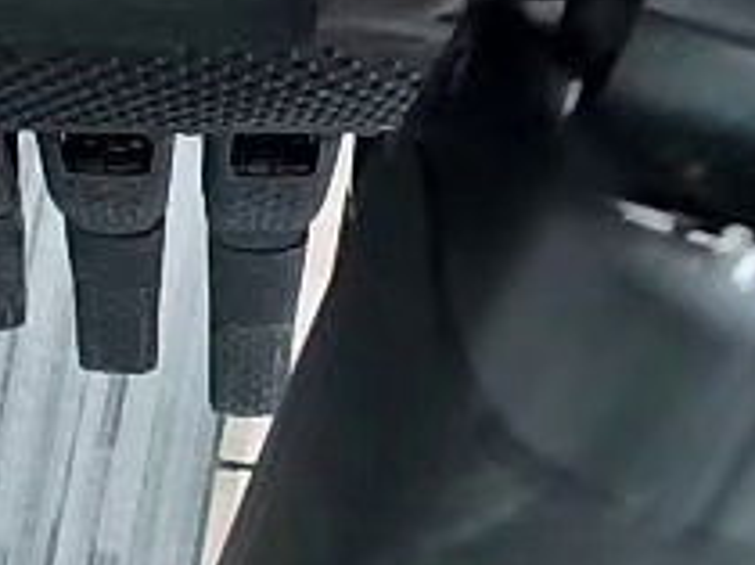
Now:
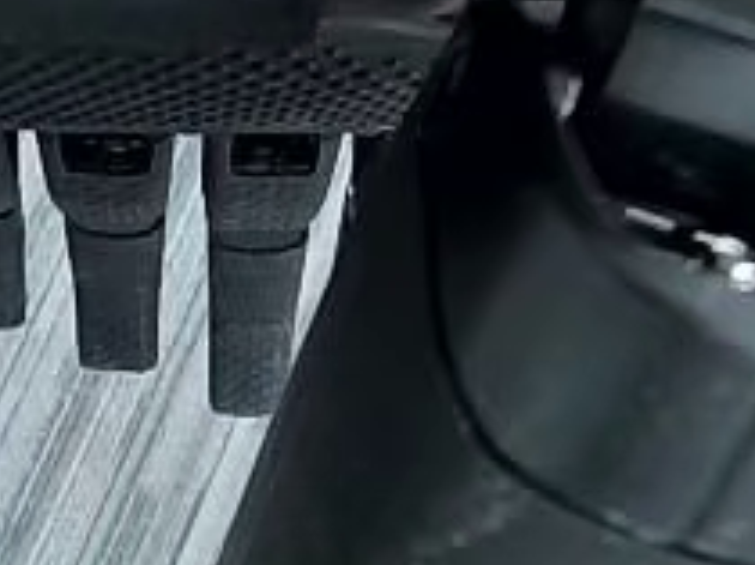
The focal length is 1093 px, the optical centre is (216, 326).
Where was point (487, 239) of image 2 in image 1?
on the gripper
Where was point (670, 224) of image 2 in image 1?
on the gripper
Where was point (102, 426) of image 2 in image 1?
out of view
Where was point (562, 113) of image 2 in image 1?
on the gripper
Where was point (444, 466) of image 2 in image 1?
on the gripper
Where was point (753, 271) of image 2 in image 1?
on the gripper
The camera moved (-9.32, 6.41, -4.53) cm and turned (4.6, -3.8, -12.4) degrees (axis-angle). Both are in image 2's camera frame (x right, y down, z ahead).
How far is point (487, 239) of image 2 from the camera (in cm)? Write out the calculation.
Match in image 1: it moves with the camera, so can't triangulate
Depth ≈ 5.6 cm
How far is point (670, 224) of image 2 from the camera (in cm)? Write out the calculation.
Match in image 1: it moves with the camera, so can't triangulate
Depth ≈ 6.2 cm
